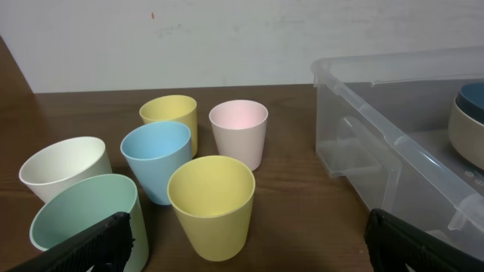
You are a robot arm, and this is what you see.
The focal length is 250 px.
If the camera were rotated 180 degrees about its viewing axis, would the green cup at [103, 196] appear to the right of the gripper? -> Yes.
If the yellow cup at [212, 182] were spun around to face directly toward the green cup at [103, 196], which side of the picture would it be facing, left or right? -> Left.
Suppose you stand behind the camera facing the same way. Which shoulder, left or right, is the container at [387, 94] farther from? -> Left.
